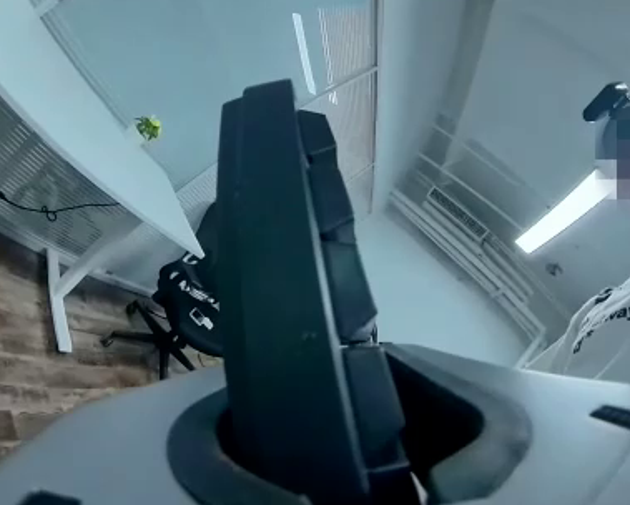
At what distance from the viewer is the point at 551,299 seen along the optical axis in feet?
7.307

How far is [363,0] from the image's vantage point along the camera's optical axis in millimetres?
965

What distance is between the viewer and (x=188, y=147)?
1195 mm

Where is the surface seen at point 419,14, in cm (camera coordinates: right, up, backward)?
(67.3, 158.9, -114.9)

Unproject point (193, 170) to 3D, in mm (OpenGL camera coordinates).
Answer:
(-701, 455, -1325)

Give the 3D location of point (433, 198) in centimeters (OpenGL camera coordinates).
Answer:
(141.5, 63.5, -275.8)

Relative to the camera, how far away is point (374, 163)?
7.683 feet

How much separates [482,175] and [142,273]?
324.8cm

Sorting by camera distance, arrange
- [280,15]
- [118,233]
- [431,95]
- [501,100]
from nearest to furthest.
[280,15] → [118,233] → [501,100] → [431,95]

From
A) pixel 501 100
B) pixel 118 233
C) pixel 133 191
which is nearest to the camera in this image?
pixel 133 191

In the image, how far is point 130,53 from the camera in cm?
68.8

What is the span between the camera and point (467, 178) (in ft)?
8.229

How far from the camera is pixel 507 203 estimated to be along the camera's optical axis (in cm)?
222.7

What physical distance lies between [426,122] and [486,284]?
6.792 ft

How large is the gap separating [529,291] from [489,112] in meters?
2.108

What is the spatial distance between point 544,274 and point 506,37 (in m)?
2.503

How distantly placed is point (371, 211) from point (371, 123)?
1.534 m

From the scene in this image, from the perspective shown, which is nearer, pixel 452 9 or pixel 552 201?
pixel 452 9

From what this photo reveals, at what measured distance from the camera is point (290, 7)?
85.9 cm

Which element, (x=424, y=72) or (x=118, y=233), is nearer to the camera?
(x=118, y=233)

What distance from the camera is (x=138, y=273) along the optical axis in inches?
61.98

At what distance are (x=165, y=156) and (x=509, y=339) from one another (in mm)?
3904

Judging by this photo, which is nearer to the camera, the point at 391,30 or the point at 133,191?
the point at 133,191
